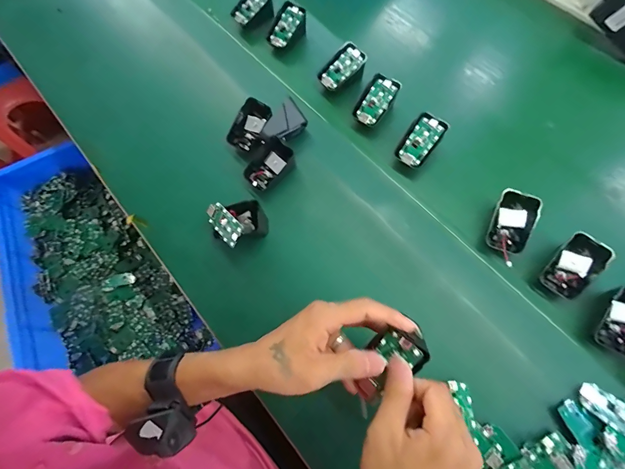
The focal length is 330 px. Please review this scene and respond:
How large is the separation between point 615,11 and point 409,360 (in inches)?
21.35

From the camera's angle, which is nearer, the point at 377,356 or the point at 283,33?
the point at 377,356

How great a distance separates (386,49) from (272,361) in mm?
821

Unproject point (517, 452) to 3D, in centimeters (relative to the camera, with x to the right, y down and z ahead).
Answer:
(20.0, 21.2, 32.4)

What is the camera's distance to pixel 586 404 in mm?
332

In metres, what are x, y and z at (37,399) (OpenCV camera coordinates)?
(-0.245, 0.146, 0.296)

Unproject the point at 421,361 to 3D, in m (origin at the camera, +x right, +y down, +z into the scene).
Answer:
(0.089, 0.104, 0.273)

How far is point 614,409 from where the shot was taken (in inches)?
12.90

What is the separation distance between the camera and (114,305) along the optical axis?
2.506 ft

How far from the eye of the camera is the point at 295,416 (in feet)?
1.350

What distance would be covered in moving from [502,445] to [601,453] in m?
0.084

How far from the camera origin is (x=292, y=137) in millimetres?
471

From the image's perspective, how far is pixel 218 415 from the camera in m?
0.460

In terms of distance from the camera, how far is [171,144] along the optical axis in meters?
0.762

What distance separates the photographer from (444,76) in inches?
38.44

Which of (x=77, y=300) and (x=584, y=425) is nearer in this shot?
(x=584, y=425)

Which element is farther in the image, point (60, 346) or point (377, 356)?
point (60, 346)

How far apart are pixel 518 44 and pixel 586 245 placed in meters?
0.770

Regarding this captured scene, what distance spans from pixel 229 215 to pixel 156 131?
480 millimetres

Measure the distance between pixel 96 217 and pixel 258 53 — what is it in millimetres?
595

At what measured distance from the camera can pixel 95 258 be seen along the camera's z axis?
79.9 centimetres

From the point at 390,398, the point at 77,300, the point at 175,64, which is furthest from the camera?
the point at 77,300

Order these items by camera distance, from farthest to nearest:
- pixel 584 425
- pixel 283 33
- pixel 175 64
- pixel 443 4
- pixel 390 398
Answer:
pixel 443 4
pixel 175 64
pixel 283 33
pixel 584 425
pixel 390 398
